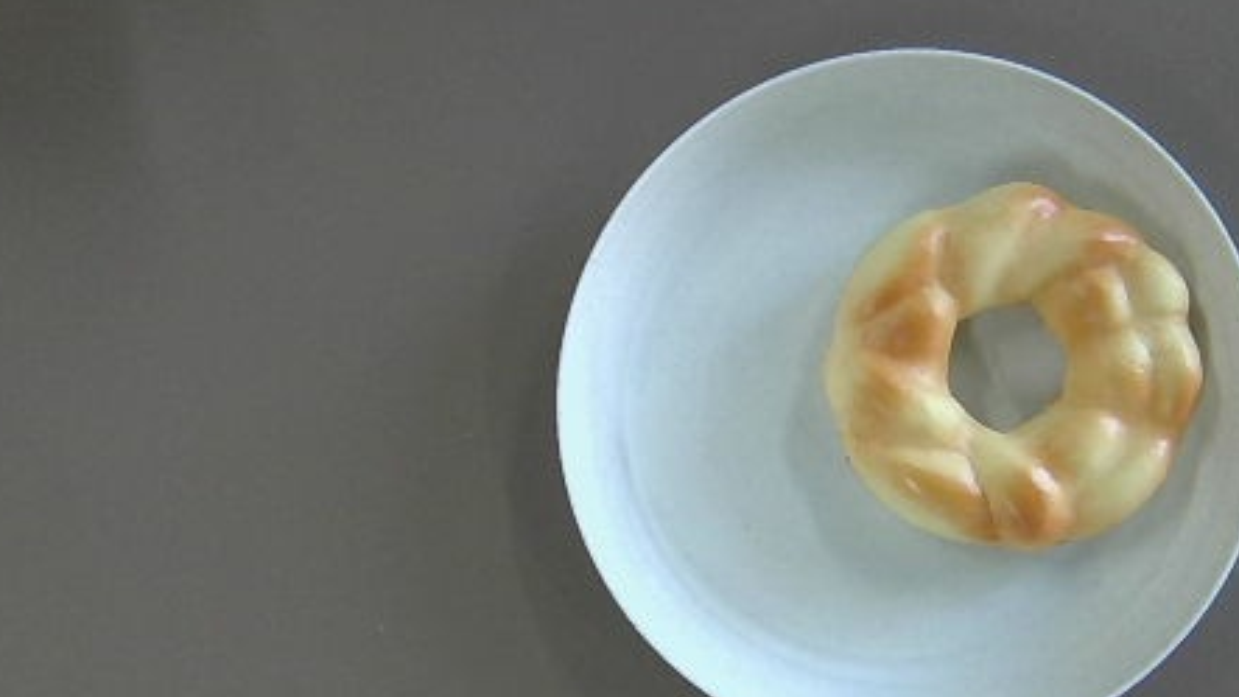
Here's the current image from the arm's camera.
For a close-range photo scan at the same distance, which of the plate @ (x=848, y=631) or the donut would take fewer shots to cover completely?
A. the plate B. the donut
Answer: B. the donut
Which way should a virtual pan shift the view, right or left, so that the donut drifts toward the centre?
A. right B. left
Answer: A. right
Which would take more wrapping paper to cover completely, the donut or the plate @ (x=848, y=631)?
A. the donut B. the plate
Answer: B. the plate
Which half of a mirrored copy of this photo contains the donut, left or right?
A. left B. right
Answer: A. left
